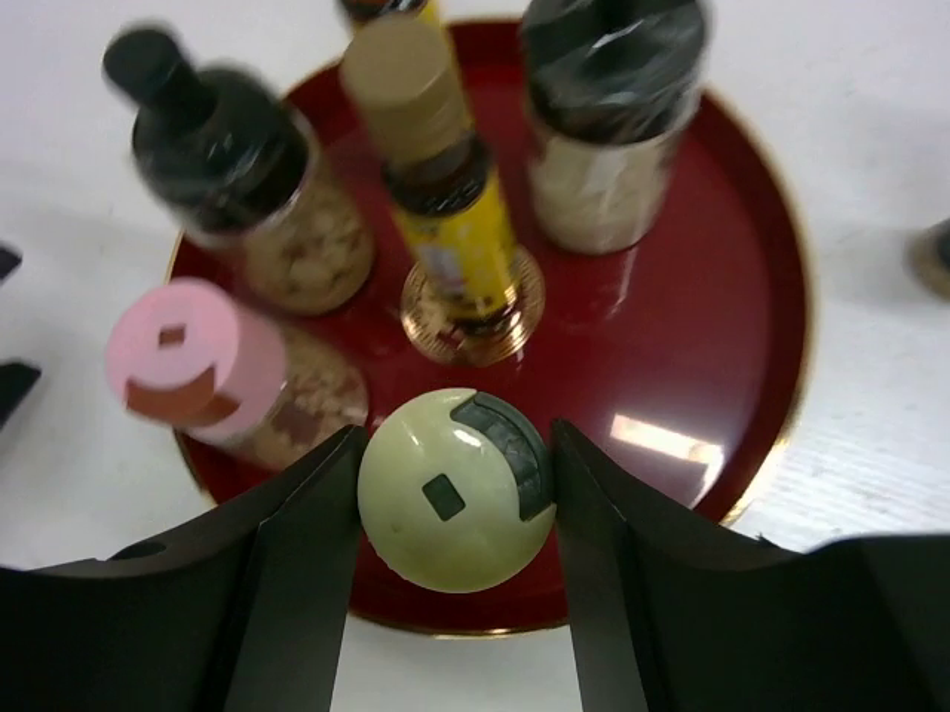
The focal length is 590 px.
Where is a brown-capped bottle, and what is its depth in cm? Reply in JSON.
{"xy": [397, 70], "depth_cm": 14.5}
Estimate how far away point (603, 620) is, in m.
0.093
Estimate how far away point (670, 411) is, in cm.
26.3
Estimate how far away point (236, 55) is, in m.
0.357
